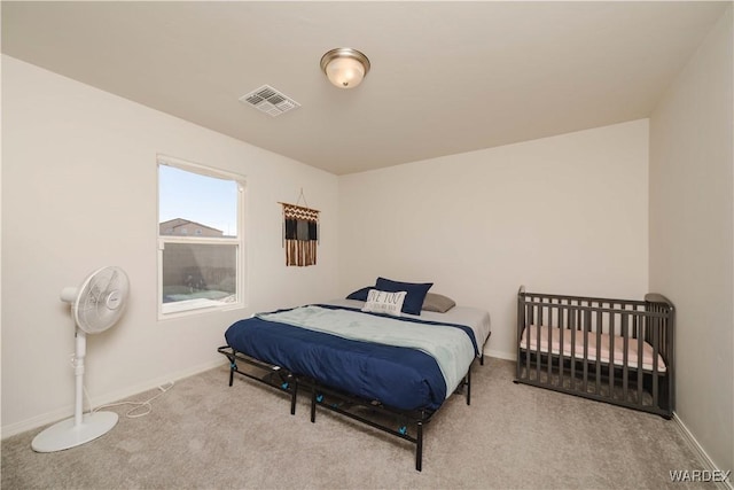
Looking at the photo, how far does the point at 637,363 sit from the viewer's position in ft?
7.38

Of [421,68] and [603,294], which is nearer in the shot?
[421,68]

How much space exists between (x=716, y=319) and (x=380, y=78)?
2503 millimetres

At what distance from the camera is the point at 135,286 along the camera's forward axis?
2486 millimetres

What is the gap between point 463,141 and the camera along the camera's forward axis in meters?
3.29

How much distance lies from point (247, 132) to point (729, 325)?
12.6ft

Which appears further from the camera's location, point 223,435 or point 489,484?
point 223,435

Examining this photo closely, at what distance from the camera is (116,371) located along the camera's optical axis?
2.36 m

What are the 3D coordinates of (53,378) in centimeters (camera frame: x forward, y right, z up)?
(207, -224, -95)

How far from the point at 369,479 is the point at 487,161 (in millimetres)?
3293

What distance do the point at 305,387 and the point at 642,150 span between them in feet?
12.0

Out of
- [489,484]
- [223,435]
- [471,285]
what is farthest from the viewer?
[471,285]

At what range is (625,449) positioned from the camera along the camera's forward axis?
70.3 inches

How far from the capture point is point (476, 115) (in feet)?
8.76

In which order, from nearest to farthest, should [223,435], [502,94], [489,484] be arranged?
[489,484], [223,435], [502,94]

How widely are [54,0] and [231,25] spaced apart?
0.85 meters

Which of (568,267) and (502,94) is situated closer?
(502,94)

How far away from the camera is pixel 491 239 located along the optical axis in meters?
3.46

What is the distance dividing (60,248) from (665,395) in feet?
15.0

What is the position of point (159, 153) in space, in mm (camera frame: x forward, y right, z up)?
(2633, -1875, 831)

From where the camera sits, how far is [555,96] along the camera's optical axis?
2354 mm

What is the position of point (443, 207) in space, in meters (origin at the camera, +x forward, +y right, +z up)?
(3.79, 1.00, 0.49)

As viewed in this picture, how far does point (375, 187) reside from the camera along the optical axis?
14.4ft
